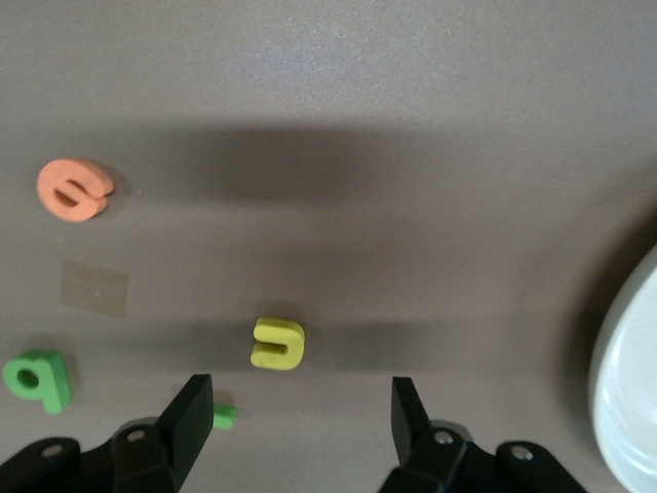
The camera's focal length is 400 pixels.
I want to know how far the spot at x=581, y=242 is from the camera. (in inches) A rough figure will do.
7 inches
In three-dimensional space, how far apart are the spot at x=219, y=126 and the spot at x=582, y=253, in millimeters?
169 millimeters
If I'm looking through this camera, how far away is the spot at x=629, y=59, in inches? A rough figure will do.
6 inches
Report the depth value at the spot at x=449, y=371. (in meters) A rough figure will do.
0.20 meters
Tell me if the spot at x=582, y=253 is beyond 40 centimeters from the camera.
no
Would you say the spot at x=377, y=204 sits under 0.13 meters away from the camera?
no
